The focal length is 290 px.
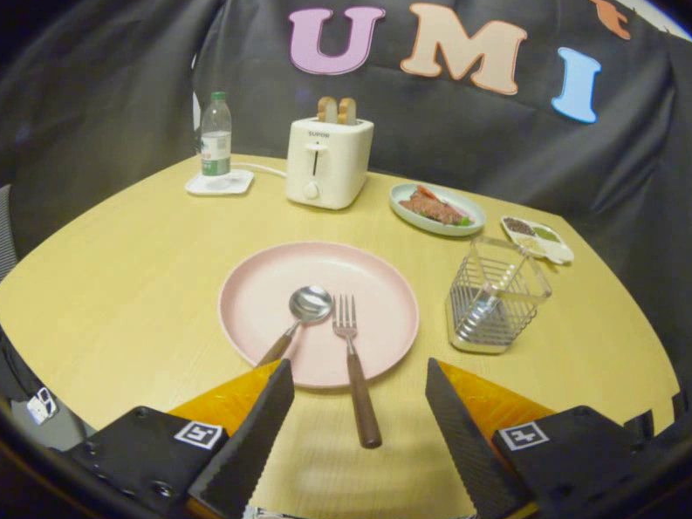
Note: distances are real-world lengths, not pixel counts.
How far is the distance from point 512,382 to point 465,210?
44.8 centimetres

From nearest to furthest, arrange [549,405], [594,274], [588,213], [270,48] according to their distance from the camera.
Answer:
1. [549,405]
2. [594,274]
3. [270,48]
4. [588,213]

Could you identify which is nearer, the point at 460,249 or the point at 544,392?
the point at 544,392

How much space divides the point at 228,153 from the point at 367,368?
50.5cm

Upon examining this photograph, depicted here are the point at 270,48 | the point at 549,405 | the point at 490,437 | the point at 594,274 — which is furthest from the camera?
the point at 270,48

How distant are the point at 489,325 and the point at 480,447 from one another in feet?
0.697

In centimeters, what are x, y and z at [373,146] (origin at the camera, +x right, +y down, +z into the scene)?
(8.0, -39.4, 80.6)

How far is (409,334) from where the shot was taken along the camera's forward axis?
263mm

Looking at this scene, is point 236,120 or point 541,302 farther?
point 236,120

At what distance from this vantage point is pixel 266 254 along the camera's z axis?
0.337m

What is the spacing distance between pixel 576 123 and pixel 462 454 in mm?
995

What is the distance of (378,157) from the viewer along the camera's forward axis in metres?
0.824

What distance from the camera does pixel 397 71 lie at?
0.642 m

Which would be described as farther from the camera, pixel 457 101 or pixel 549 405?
pixel 457 101

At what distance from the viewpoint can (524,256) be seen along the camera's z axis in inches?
10.98

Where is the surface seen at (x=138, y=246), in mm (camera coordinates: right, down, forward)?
(-322, -21, 354)

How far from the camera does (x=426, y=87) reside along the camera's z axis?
2.145ft

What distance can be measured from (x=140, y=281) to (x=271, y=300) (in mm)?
189

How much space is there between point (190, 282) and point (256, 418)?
11.02 inches

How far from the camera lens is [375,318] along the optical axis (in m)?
0.298

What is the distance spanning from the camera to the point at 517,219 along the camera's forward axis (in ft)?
1.880

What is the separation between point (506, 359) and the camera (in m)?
0.263

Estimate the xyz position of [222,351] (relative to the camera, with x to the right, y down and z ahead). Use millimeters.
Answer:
(-121, 101, 246)
